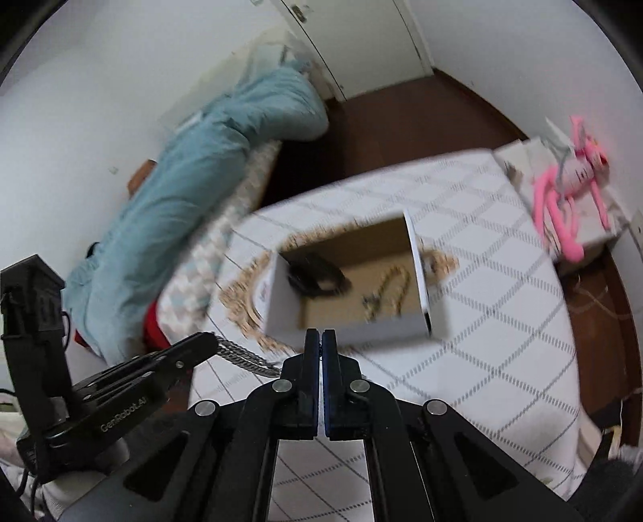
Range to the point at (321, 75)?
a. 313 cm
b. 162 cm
b
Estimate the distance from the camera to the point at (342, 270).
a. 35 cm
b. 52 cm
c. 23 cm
a
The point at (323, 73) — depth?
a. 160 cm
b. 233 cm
a
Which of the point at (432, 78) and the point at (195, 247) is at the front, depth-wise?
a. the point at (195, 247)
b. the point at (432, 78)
a
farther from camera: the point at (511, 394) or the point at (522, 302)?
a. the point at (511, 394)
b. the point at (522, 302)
b
